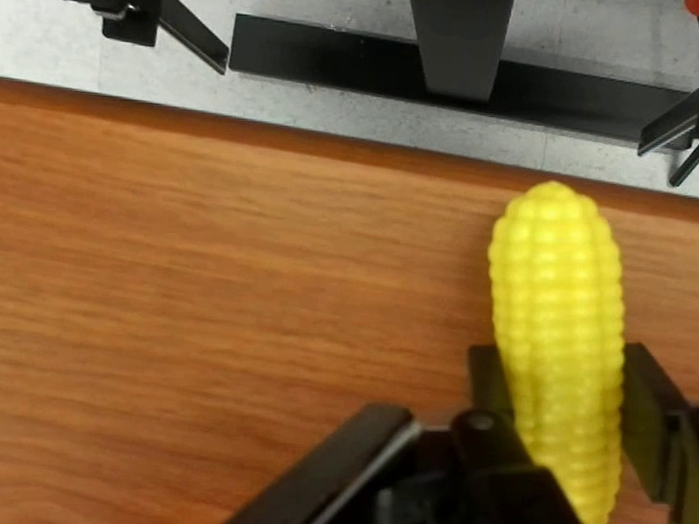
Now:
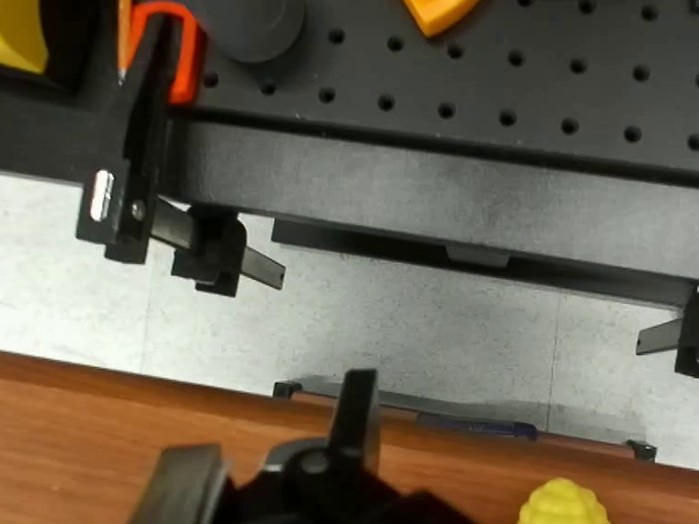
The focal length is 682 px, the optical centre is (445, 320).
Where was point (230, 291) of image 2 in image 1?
[147, 39]
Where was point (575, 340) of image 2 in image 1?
hidden
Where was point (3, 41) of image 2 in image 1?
out of view
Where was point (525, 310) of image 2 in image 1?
[509, 152]
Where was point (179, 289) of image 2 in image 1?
hidden
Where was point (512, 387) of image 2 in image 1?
hidden
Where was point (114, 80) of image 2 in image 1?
out of view
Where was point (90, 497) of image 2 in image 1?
out of view
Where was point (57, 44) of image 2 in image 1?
out of view
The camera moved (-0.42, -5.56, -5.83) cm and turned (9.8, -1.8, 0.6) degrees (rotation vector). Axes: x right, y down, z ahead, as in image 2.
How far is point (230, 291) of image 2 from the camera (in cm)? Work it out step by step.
In image 1: (147, 39)
Lens distortion: small
With the camera's turn undone = (147, 39) rotated by (-9.8, 1.8, -0.6) degrees = (185, 173)
Shift in y = 173 - 291 = -118 px
Pixels from centre = 173 - 320 = -147 px
Depth = (focal length * move down - pixels from centre * move ahead) / shift = (682 * (-5.56) - (-147) * (-5.83)) / (-118) = (-3791.92 - 857.01) / (-118) = -4648.93 / (-118) = 39.4 cm
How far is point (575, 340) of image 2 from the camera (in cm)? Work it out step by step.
In image 1: hidden, so can't triangulate
Estimated depth ≈ 102.0 cm
